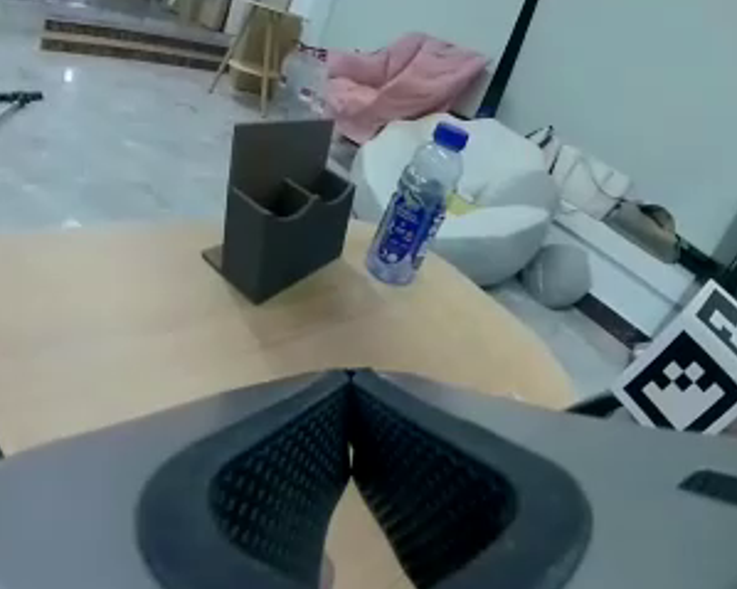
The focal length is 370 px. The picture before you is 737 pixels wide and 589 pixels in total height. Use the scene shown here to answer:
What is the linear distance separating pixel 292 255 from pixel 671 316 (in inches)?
68.02

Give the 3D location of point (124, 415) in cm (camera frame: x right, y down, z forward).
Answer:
(-17.0, 9.5, 24.2)

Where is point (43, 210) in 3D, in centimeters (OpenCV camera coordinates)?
(-98.9, -19.7, 88.7)

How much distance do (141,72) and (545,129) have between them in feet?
8.973

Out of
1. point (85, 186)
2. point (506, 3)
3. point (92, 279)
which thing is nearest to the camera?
point (92, 279)

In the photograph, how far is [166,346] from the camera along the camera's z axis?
29.7cm

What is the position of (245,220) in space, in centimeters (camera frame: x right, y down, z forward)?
(-11.5, -6.6, 33.1)

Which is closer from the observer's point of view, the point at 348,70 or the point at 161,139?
the point at 161,139

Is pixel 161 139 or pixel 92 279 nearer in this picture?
pixel 92 279

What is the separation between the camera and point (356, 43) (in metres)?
2.429

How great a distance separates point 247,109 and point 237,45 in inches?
19.33

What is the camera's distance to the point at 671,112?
4.339ft

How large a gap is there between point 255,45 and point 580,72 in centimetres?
206.4

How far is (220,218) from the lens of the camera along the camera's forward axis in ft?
4.082

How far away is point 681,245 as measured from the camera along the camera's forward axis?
137.1 centimetres

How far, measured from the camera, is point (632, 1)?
1.235 metres

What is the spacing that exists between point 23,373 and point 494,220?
1348 mm

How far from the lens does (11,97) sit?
1.165 m

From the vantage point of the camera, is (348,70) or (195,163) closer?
(195,163)

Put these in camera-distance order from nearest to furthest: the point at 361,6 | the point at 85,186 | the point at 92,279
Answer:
the point at 92,279 < the point at 85,186 < the point at 361,6

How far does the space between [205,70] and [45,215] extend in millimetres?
2542

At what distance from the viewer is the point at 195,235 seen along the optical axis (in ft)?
1.345

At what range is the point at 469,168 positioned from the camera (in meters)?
1.621
